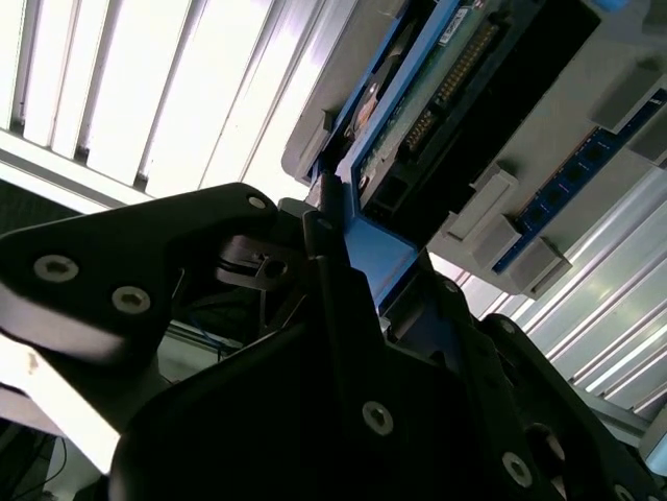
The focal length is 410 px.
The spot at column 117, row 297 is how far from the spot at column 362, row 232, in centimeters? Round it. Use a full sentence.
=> From the spot at column 362, row 232 to the spot at column 117, row 297 it is 7 cm.
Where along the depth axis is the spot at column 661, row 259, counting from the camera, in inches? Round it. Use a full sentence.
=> Along the camera's viewing axis, the spot at column 661, row 259 is 12 in out.
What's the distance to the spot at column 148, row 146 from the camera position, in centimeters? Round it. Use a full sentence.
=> Along the camera's viewing axis, the spot at column 148, row 146 is 26 cm out.
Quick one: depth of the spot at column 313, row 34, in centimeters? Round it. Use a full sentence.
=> The spot at column 313, row 34 sits 23 cm from the camera.
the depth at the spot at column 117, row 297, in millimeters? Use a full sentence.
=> The estimated depth of the spot at column 117, row 297 from the camera is 67 mm.
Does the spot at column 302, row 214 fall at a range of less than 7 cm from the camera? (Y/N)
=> N
